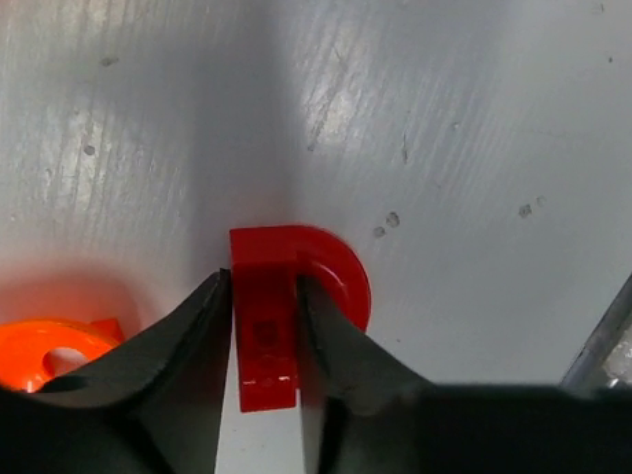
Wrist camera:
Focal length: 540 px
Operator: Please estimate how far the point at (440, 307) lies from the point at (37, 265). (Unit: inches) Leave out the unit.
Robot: 4.7
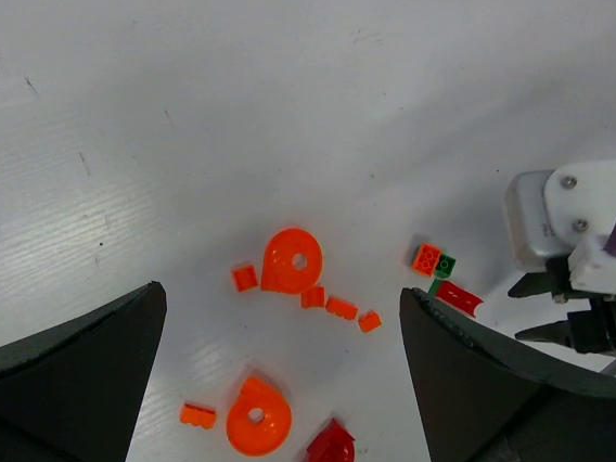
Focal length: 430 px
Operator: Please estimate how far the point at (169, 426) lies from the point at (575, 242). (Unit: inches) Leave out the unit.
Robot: 10.7
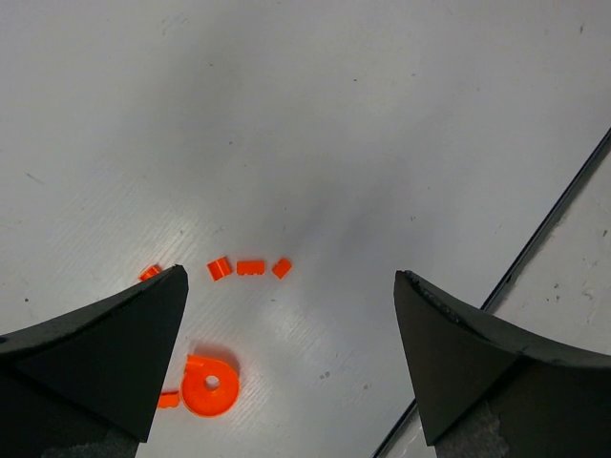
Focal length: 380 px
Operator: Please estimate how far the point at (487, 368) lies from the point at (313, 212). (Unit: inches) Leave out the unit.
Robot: 10.5
